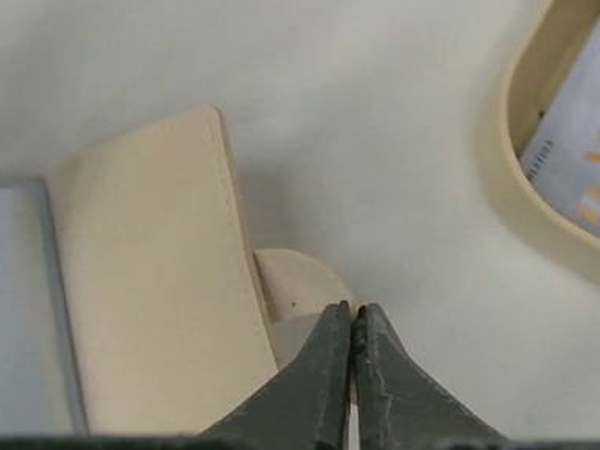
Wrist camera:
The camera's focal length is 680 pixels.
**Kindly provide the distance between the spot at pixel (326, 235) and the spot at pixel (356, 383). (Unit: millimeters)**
125 mm

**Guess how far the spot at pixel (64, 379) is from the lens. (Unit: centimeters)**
20.5 cm

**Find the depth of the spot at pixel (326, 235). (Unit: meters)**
0.225 m

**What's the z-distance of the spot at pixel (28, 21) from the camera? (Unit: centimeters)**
23.6 cm

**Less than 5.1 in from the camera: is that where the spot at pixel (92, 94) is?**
no

